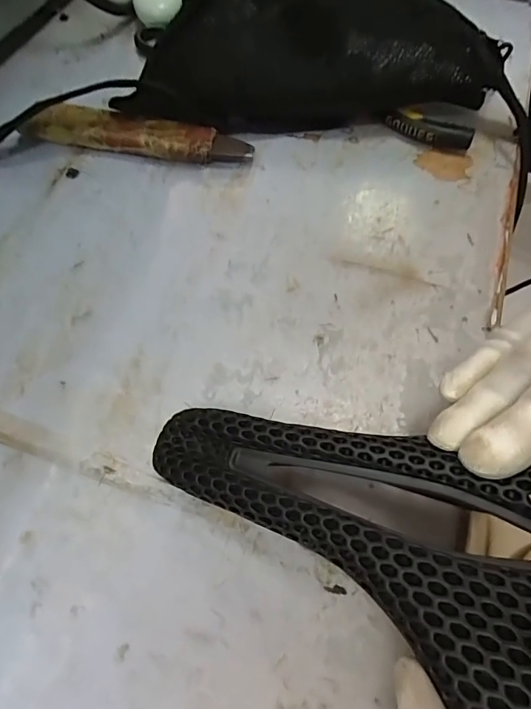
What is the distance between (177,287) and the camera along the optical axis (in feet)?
0.960

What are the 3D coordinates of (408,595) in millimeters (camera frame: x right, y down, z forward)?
(50, 85, 155)

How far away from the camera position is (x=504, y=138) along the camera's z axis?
36.5 centimetres

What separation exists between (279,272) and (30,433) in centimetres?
18.0

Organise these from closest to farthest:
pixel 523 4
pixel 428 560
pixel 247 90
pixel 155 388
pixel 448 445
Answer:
1. pixel 428 560
2. pixel 448 445
3. pixel 155 388
4. pixel 247 90
5. pixel 523 4

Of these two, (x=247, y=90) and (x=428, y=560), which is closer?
(x=428, y=560)

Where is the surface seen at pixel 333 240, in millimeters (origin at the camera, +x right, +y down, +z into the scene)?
(48, -80, 313)

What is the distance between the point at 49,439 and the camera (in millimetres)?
244

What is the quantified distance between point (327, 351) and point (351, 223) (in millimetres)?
106

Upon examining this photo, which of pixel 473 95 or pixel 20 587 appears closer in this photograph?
pixel 20 587

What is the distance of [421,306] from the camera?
28.6 cm

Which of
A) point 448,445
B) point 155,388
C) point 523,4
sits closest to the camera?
point 448,445

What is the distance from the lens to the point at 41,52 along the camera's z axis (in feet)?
1.365

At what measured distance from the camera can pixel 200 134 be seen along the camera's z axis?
0.344 metres

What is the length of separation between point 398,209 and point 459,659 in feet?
0.909

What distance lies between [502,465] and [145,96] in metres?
0.352

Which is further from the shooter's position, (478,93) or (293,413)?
(478,93)

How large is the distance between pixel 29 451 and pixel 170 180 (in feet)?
0.713

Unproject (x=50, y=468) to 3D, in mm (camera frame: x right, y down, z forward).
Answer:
(-115, 61, 237)

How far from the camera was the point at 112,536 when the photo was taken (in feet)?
0.728

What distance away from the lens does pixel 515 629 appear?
14.0cm

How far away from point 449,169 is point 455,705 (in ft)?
1.108

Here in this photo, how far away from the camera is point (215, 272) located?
29.9 cm
